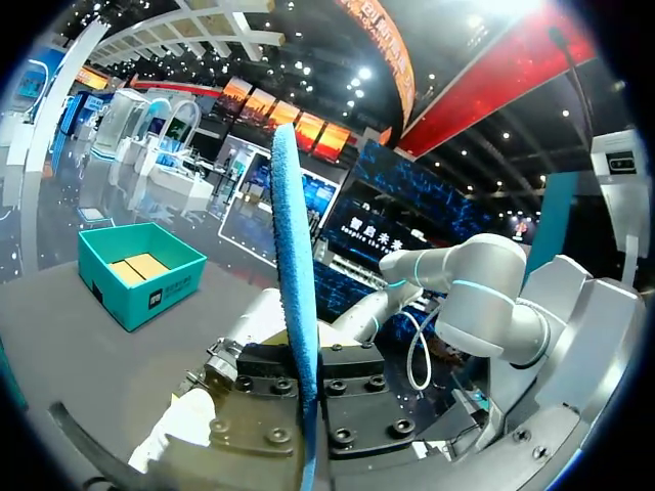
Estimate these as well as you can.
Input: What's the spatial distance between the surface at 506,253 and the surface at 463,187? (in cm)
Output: 770.4 cm
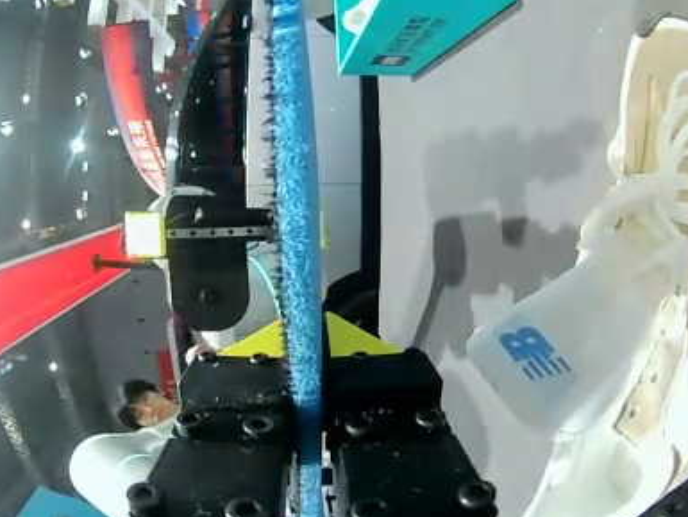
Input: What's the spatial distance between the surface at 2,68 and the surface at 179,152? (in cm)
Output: 363.2 cm
